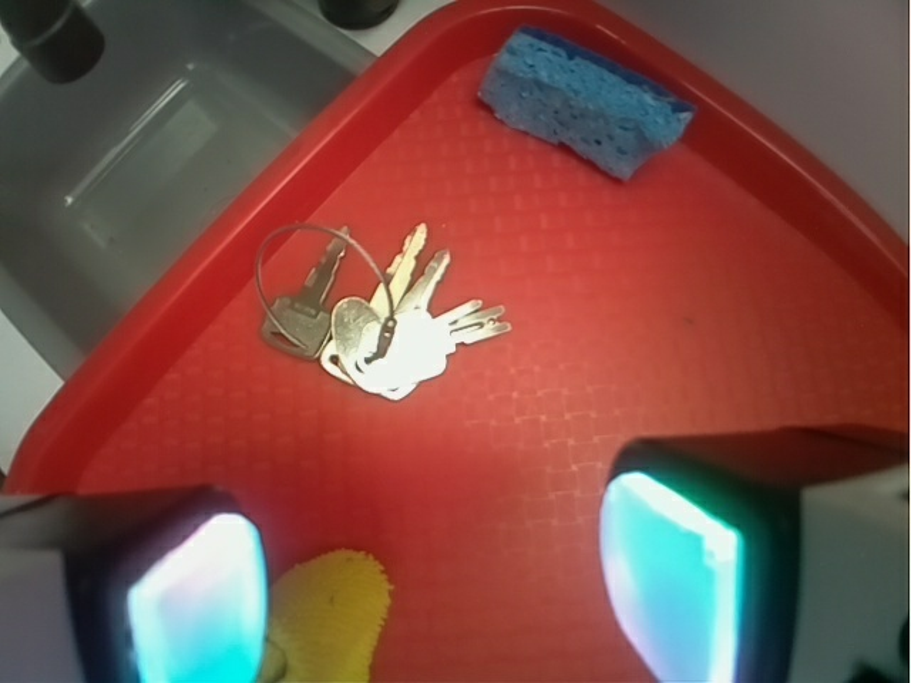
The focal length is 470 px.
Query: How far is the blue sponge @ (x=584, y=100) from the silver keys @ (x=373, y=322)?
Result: My estimate is 9.9 cm.
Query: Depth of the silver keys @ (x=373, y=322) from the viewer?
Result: Estimated at 15.3 cm.
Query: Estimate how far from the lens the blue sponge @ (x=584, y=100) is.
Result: Approximately 14.8 cm.
